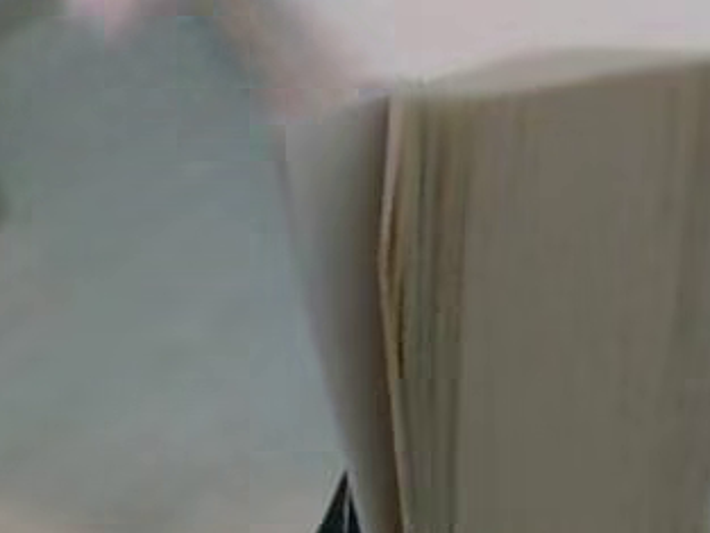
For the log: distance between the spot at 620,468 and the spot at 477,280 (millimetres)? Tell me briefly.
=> Approximately 16 millimetres.
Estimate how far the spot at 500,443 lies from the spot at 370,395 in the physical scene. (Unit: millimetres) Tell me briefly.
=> Straight line: 9 millimetres.
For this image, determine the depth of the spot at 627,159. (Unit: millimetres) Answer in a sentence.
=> The spot at 627,159 sits about 55 millimetres away.
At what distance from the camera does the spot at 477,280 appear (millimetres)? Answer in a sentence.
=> The camera is 57 millimetres from the spot at 477,280.
